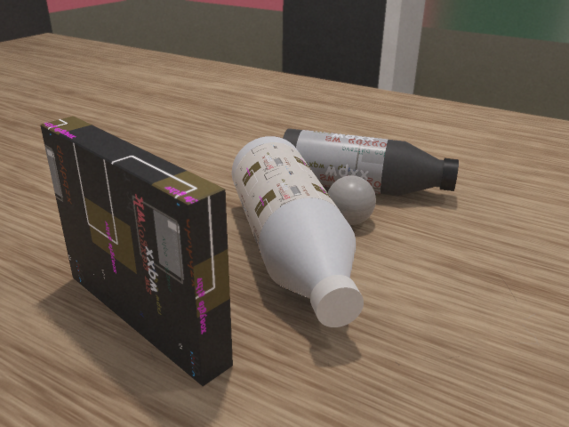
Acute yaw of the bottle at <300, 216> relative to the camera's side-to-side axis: 76 deg
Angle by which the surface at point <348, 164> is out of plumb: 20 deg
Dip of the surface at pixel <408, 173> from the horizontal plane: 77 deg
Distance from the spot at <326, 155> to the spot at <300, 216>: 16.3 cm
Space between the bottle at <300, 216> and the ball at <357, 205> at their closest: 1.0 cm
